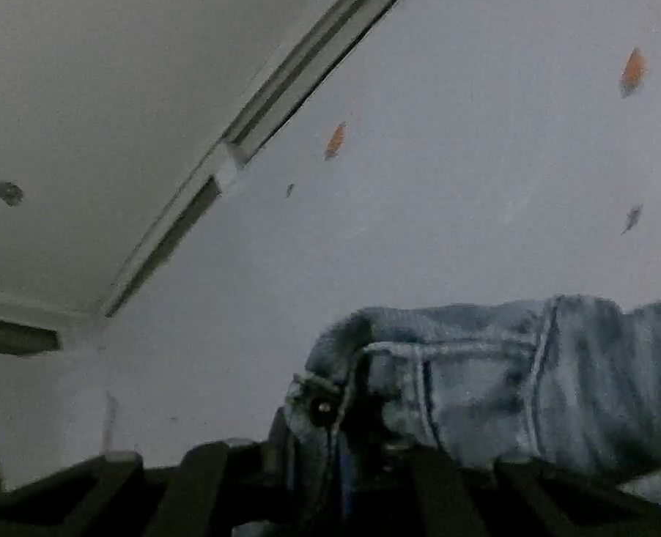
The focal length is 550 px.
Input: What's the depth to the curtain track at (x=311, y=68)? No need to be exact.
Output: 37 inches.
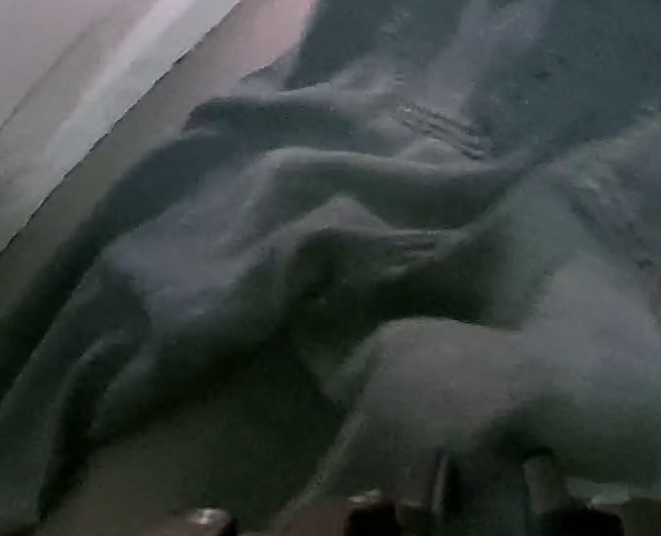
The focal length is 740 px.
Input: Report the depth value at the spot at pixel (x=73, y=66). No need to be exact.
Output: 22 inches.
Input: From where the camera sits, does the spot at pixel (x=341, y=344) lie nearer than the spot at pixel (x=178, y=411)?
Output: Yes.
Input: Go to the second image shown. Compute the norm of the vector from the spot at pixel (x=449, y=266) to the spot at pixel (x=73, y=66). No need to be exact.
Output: 18 inches.
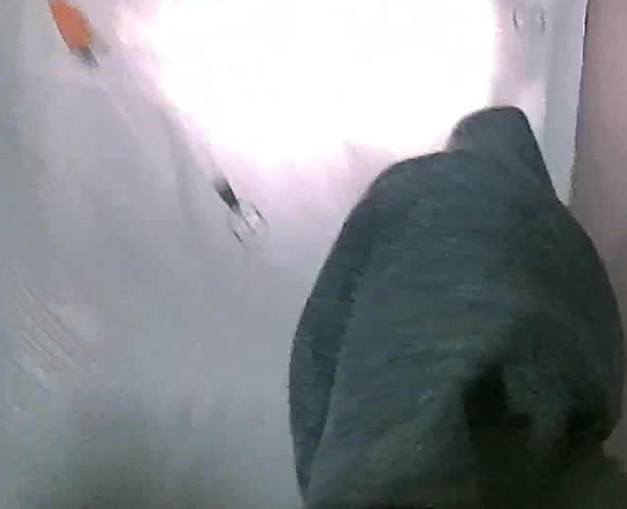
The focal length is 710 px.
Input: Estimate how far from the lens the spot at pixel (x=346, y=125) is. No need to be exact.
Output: 22 inches.
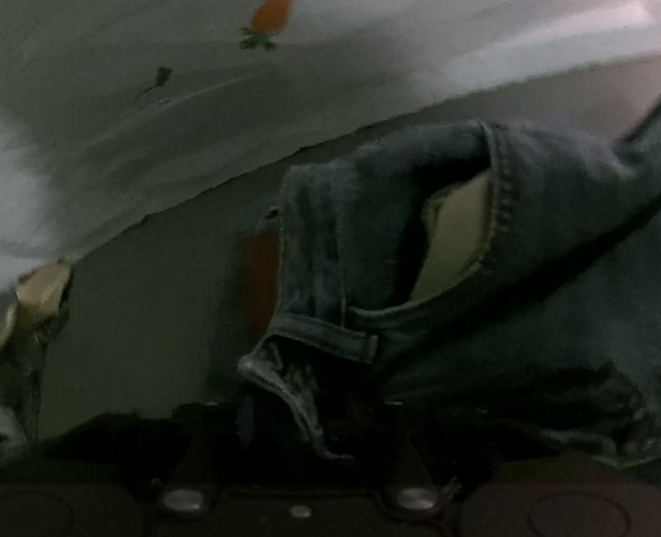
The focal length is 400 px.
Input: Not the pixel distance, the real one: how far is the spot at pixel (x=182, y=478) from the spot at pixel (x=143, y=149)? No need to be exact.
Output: 16 inches.
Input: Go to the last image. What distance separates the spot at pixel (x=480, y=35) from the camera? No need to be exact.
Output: 12 inches.
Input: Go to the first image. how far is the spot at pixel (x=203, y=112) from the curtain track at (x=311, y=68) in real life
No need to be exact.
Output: 8 inches.
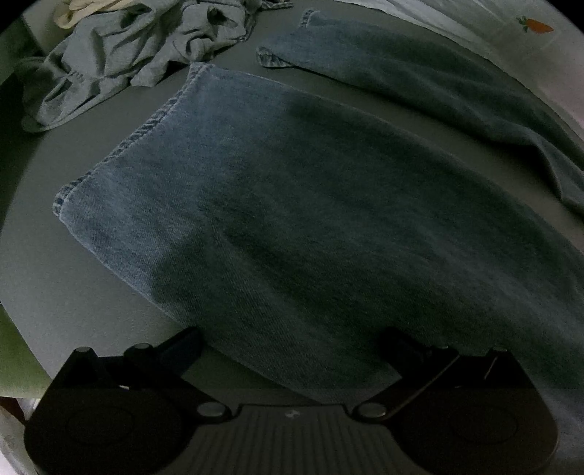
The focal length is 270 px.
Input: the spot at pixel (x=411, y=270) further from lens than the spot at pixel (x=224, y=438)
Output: Yes.
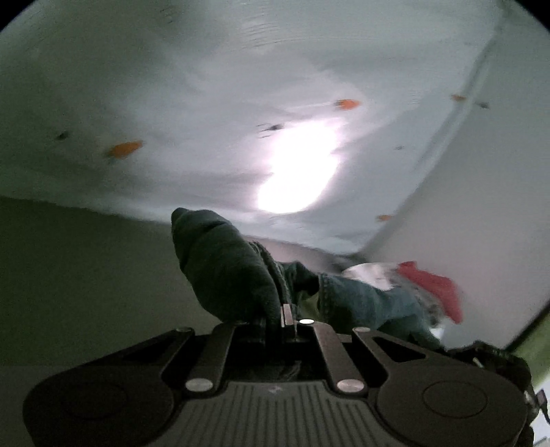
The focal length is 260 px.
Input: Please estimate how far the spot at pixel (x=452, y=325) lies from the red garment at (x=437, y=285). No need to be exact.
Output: 10 inches.
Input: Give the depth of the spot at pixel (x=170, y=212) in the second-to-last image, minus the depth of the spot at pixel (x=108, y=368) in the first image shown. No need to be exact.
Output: -38 inches.
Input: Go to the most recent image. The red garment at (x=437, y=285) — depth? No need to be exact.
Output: 25 inches.
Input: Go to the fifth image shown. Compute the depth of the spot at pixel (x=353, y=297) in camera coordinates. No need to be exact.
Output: 6 inches.
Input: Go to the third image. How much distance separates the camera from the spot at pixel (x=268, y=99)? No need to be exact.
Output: 22 inches.
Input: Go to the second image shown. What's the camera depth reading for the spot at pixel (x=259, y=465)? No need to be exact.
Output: 11 inches.
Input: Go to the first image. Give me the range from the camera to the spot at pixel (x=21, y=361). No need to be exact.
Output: 41 inches.
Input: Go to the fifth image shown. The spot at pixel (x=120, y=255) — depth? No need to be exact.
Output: 6 inches.
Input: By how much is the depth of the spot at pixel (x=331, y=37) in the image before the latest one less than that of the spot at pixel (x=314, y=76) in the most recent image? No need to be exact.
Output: 9 inches.
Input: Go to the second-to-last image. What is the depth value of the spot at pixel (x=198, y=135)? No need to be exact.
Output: 7 inches.
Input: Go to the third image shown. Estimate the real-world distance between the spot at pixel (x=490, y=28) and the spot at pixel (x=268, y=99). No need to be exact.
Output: 8 inches.
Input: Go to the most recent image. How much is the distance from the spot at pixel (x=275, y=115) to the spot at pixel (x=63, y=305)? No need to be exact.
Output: 19 inches.
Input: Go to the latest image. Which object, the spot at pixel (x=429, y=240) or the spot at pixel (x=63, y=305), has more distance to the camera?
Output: The spot at pixel (x=429, y=240).
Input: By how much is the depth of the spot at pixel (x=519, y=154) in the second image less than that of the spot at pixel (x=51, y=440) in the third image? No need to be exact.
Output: 14 inches.
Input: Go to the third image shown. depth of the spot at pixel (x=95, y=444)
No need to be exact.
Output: 24 inches.
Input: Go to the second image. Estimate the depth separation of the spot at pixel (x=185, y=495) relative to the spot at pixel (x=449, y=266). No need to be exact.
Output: 3 inches.
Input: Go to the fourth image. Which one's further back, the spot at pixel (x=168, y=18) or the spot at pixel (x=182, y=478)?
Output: The spot at pixel (x=168, y=18).
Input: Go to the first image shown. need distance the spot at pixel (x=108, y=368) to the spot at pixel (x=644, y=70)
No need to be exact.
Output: 45 inches.
